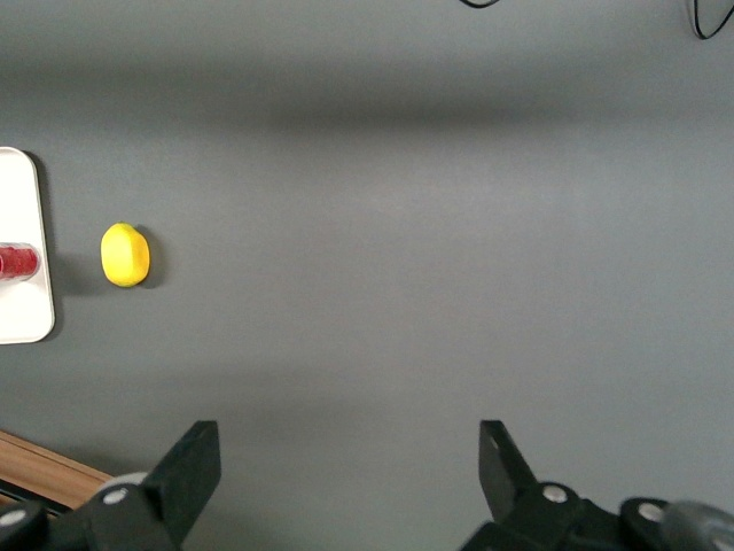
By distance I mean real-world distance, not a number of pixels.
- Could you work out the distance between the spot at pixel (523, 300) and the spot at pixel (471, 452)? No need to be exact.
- 0.23 m
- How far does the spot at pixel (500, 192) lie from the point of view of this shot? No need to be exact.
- 0.58 m
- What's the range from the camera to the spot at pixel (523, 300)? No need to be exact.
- 0.59 m
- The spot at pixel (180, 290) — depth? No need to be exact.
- 0.59 m
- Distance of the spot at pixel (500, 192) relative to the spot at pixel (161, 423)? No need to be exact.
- 0.54 m
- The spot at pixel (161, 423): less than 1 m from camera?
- Yes
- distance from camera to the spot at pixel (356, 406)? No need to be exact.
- 0.61 m
